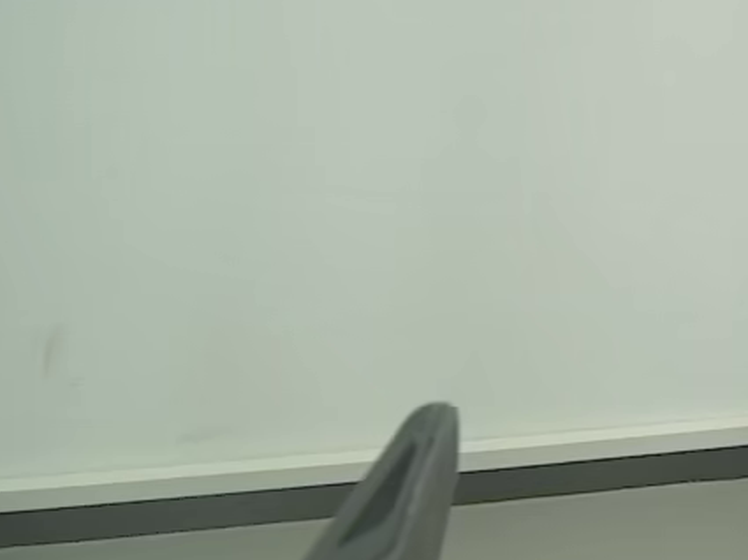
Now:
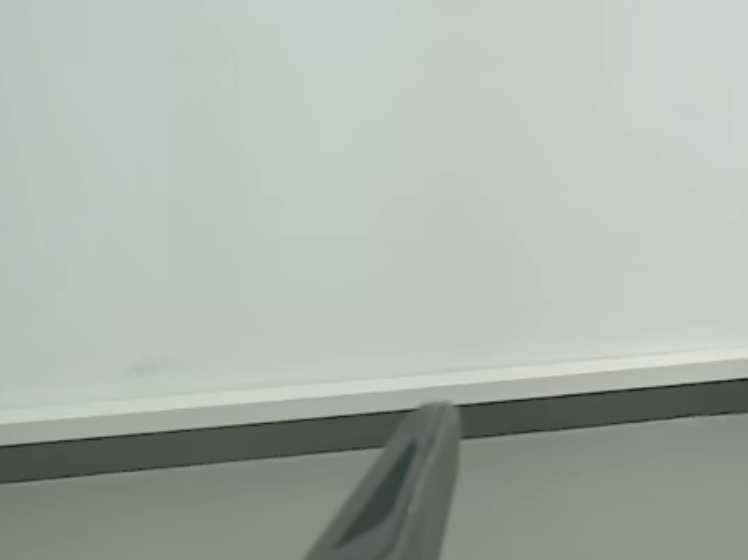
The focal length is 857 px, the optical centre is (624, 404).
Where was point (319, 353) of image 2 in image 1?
[349, 423]
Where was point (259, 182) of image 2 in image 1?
[304, 273]
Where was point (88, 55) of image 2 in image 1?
[166, 167]
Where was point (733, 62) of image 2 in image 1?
[713, 170]
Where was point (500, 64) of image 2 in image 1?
[514, 173]
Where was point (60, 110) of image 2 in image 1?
[138, 212]
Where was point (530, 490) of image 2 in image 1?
[537, 549]
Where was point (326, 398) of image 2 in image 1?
[353, 465]
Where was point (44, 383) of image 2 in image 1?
[102, 450]
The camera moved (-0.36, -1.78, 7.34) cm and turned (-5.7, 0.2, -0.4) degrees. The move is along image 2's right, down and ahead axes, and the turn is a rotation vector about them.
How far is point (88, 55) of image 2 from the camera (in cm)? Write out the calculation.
Same point in image 1: (166, 167)
Lens distortion: too large to triangulate
Estimated depth ≈ 48.5 cm
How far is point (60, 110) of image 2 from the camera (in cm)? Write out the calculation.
Same point in image 1: (138, 212)
Lens distortion: too large to triangulate
Estimated depth ≈ 50.1 cm
